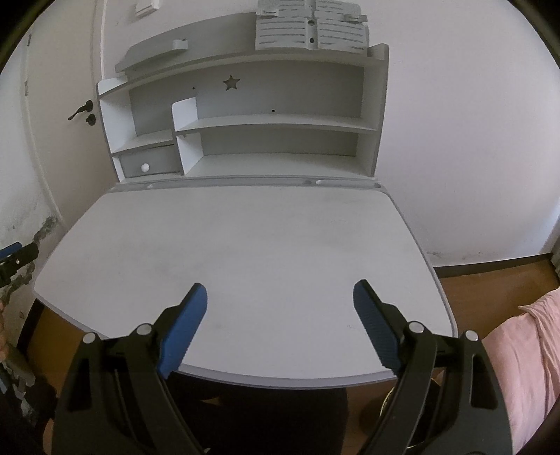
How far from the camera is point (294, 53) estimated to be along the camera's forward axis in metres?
0.344

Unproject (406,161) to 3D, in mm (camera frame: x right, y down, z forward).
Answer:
(437, -239, 626)

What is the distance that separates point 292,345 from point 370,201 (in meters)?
0.320

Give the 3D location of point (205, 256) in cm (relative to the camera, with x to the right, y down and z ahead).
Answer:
(-10.9, 3.8, 29.8)

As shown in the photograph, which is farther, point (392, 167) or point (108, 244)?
point (392, 167)

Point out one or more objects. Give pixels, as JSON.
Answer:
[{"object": "pink cushion", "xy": [525, 350]}]

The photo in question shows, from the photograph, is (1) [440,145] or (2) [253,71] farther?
(1) [440,145]

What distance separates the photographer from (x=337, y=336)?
205 millimetres

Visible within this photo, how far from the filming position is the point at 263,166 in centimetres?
53.5

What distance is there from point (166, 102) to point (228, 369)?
0.685 metres

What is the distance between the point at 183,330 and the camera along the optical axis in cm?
7.9

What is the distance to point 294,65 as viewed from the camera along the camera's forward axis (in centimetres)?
44.2

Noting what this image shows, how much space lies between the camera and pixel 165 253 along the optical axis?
11.75 inches

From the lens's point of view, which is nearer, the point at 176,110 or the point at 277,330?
the point at 277,330

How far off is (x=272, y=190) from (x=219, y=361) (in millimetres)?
338

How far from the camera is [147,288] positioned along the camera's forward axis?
0.808ft

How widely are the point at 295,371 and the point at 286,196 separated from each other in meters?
0.318

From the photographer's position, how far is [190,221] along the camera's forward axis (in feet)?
1.187
